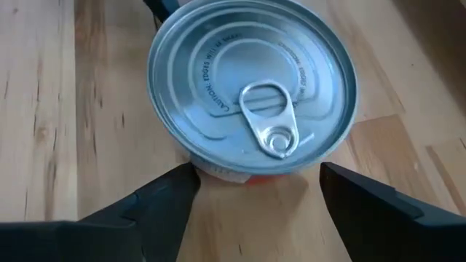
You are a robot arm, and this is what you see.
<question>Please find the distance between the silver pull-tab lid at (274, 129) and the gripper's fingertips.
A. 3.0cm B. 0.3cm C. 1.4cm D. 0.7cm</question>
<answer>A</answer>
